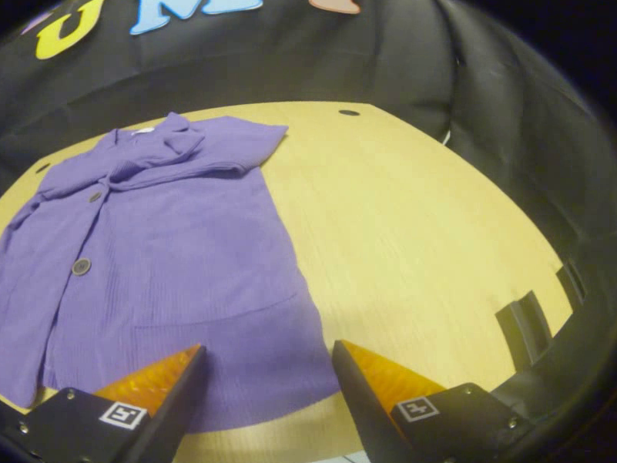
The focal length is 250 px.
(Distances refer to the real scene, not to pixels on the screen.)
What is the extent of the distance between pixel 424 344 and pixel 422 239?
0.12 meters

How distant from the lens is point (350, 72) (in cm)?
58.4

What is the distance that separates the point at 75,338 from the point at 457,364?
0.988 feet

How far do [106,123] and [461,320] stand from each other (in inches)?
35.30

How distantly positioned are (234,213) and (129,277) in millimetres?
122

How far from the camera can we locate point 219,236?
0.681 feet

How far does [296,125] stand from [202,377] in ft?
1.58

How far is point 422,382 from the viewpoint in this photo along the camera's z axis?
0.284 ft

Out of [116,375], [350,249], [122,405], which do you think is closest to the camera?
[122,405]

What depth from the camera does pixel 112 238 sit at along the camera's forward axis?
0.19m

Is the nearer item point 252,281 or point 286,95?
point 252,281

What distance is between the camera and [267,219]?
23.0 centimetres

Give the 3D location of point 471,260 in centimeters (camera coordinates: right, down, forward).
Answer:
(17.4, 2.9, 21.8)

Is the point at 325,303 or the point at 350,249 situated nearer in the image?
the point at 325,303

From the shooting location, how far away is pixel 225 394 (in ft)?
0.36

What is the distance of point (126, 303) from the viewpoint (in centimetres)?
14.5

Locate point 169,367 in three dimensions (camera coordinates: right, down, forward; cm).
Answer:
(-6.9, 7.9, 9.3)

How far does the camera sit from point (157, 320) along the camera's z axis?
5.49 inches

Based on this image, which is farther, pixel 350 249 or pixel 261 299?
pixel 350 249

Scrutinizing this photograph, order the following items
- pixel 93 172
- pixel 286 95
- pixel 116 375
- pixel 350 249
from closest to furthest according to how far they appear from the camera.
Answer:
pixel 116 375
pixel 350 249
pixel 93 172
pixel 286 95

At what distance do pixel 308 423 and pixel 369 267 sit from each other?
0.466 feet

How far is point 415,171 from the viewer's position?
34.4cm

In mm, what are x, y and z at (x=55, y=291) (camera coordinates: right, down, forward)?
(-234, 59, 131)
